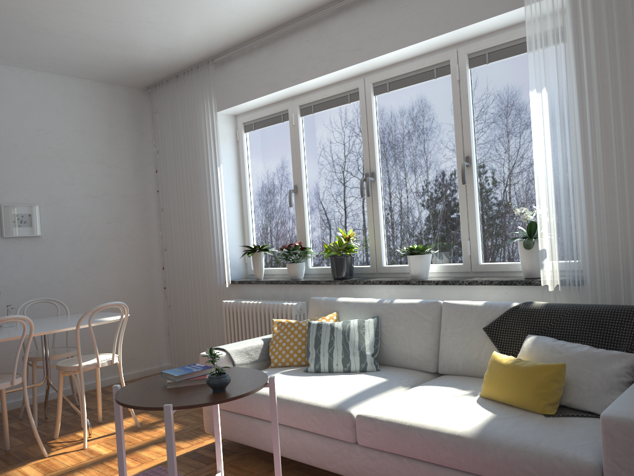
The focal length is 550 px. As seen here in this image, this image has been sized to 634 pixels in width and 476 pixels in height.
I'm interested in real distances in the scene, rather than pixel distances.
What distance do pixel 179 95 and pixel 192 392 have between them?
147 inches

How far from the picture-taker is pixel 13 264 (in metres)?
4.67

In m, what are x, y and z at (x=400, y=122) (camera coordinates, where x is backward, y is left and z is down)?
(-3.92, -0.59, -0.89)

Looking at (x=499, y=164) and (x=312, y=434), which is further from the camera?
(x=499, y=164)

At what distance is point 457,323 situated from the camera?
300 centimetres

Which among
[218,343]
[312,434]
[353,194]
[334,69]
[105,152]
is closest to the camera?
[312,434]

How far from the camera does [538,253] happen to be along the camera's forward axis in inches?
123

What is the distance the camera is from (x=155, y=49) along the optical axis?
14.9 feet

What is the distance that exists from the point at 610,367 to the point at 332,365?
1.45m

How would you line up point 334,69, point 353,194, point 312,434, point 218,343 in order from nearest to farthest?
point 312,434
point 334,69
point 353,194
point 218,343

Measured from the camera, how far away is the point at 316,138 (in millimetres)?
4472

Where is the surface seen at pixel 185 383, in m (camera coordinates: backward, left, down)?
(-2.26, 0.54, 0.56)

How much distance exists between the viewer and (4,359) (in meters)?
4.58

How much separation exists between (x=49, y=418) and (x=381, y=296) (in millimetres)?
2760

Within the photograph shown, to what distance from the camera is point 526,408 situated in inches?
89.9

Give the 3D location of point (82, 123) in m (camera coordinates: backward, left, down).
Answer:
(-5.15, 2.20, -1.17)

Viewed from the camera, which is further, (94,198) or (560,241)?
(94,198)

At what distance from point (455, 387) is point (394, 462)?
1.76 ft

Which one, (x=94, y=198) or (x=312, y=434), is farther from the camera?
(x=94, y=198)

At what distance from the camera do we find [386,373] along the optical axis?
3087 mm

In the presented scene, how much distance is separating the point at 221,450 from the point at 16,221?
10.4 ft

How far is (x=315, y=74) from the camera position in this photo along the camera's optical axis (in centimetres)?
410

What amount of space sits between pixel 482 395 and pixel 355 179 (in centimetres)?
215
